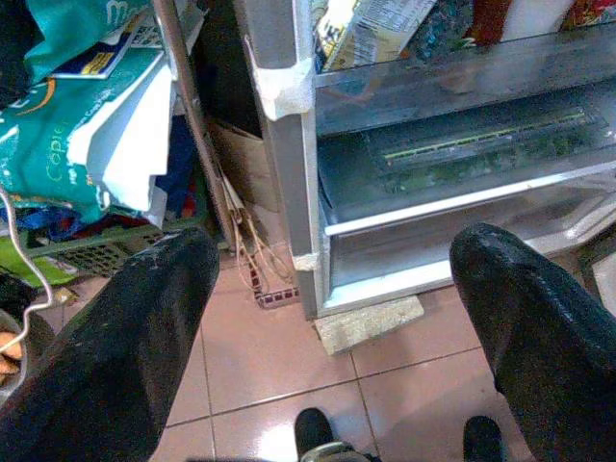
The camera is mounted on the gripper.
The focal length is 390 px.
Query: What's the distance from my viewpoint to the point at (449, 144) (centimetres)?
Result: Estimated at 50 centimetres.
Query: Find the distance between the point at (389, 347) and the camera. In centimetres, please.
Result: About 76 centimetres from the camera.
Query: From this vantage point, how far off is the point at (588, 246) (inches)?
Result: About 28 inches from the camera.
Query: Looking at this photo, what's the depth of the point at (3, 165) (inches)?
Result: Depth: 15 inches.
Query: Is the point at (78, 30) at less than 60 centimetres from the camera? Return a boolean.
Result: True
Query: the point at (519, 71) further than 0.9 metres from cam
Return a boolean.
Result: False
